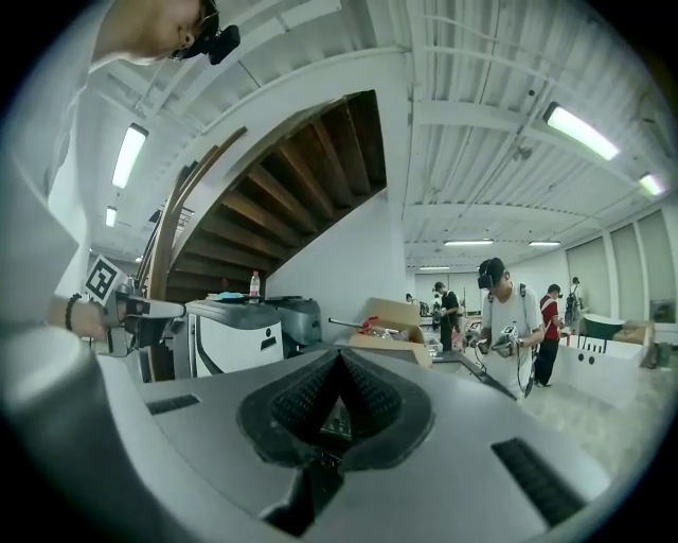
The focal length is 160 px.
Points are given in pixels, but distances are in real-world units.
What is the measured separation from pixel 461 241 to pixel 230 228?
4.044 m

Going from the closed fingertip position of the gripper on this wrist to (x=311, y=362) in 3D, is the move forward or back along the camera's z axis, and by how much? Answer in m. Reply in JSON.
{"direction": "back", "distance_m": 0.019}

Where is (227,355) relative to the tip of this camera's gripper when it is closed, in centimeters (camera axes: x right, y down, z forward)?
(-56.0, 36.8, 53.1)

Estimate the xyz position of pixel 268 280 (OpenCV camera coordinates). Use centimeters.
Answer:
(-102.6, 14.0, 212.1)

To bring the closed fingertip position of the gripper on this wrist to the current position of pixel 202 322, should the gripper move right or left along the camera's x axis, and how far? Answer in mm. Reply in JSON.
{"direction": "left", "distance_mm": 720}

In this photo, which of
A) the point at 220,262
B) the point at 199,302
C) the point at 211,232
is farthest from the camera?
the point at 220,262

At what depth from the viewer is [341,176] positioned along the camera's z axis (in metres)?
1.440

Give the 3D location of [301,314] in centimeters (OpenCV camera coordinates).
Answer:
(-36.2, 39.2, 137.8)

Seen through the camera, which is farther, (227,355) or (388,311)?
(388,311)

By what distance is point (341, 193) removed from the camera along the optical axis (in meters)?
1.648

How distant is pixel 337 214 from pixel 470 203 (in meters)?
2.219

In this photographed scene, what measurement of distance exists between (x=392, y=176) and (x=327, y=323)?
5.876 ft

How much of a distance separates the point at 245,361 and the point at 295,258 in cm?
150.3

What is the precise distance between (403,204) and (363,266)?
1036 millimetres

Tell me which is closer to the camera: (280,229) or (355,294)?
(280,229)

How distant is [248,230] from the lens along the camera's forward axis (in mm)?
1430

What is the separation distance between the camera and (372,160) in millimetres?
1485

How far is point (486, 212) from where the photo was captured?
2.175 meters

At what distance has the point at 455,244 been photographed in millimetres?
3138

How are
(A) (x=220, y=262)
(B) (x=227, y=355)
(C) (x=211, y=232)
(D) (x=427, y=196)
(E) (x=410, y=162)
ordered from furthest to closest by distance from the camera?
(D) (x=427, y=196), (A) (x=220, y=262), (E) (x=410, y=162), (C) (x=211, y=232), (B) (x=227, y=355)

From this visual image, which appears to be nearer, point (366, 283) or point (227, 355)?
point (227, 355)

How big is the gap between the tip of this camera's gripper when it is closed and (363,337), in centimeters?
108.4

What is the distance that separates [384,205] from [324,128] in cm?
116.3

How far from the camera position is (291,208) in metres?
1.412

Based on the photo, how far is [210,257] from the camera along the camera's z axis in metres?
1.228

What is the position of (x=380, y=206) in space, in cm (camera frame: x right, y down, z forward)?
(48.8, -80.9, 190.9)

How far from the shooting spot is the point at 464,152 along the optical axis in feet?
4.031
